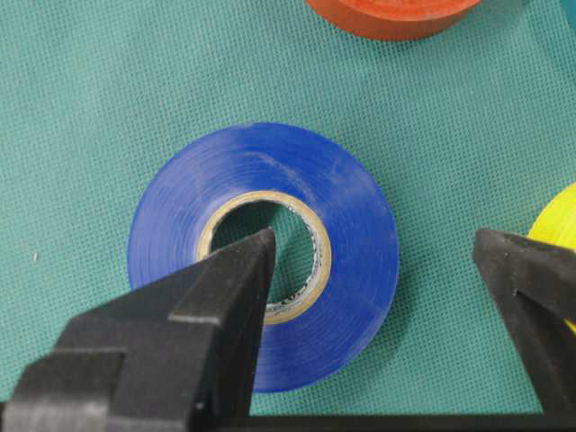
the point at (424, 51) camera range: 18.1cm
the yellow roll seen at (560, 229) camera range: 16.7cm
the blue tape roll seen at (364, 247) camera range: 16.2cm
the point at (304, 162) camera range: 16.1cm
